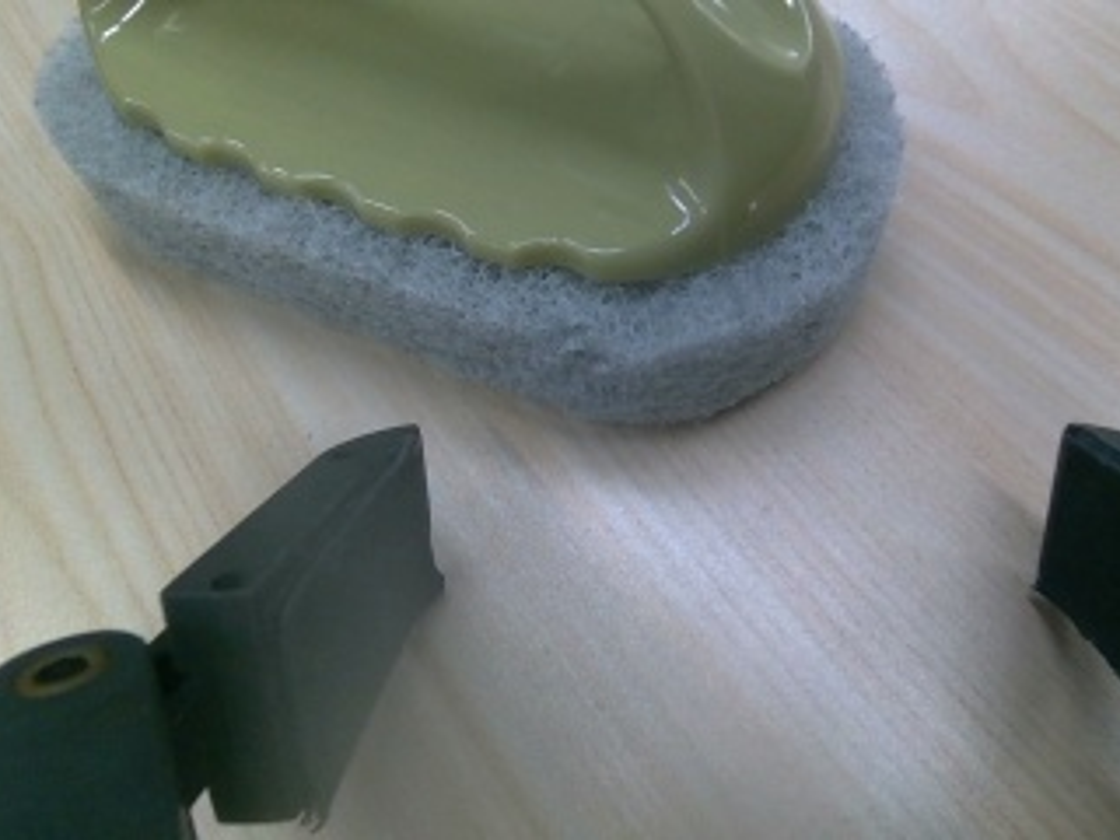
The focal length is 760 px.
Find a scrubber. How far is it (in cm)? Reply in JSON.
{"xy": [621, 313], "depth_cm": 9.6}
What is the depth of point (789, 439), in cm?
11.2
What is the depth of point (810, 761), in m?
0.092
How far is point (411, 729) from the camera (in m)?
0.094
